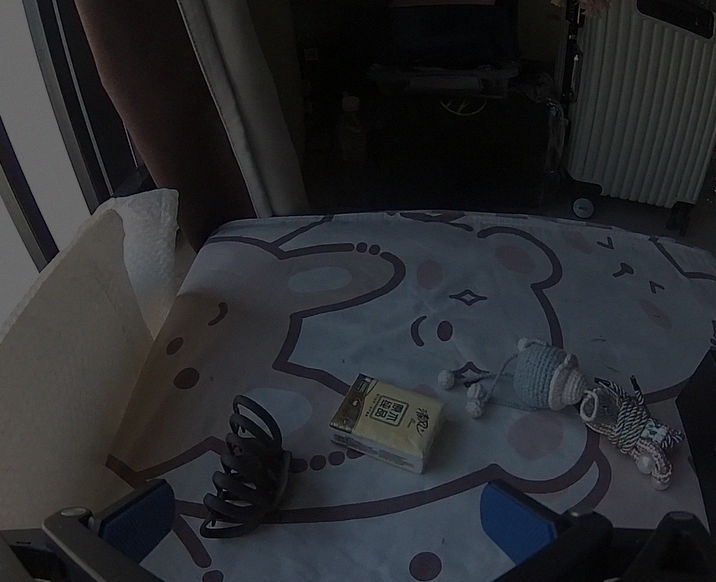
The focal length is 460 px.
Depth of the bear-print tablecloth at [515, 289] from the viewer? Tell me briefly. 18.4 inches or so.
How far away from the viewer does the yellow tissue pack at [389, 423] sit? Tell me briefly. The yellow tissue pack at [389, 423] sits about 12.4 inches away.
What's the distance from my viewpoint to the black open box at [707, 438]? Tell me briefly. About 11.3 inches.
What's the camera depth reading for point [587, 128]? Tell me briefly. It's 31.9 inches away.
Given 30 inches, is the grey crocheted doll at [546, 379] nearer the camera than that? Yes
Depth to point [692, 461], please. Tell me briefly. Close to 11.8 inches.
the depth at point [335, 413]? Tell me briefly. It's 12.9 inches away.
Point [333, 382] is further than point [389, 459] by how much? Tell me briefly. Around 2.5 inches, I think.
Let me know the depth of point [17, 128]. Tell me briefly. Its depth is about 14.0 inches.
